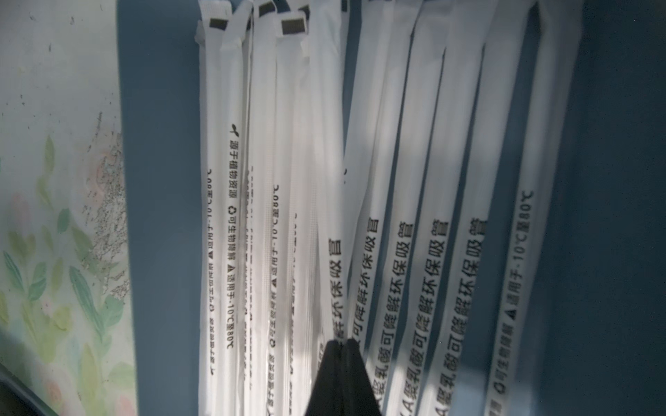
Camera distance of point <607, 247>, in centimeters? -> Estimated at 7.4 centimeters.
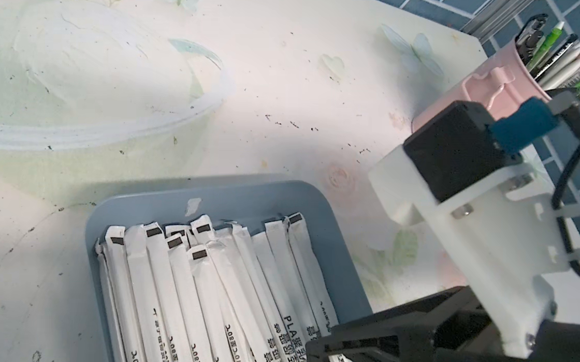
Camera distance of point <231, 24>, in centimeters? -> Estimated at 39.4 centimeters.
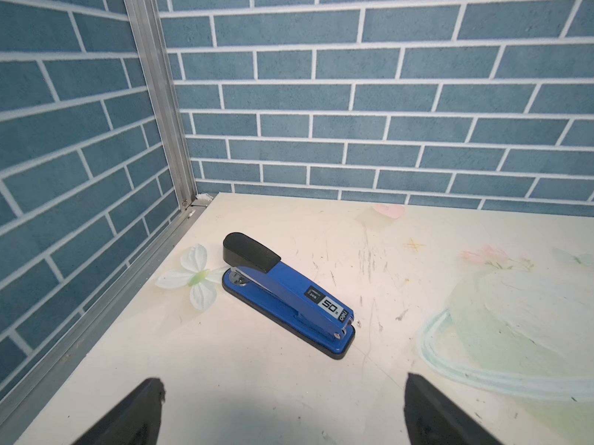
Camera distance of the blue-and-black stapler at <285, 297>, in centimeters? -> Estimated at 22.6 centimeters.
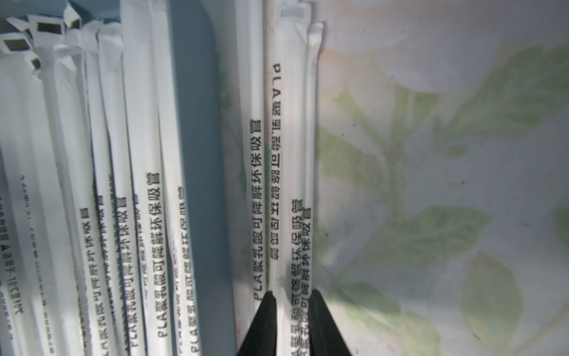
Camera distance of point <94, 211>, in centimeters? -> Estimated at 11.6 centimeters.
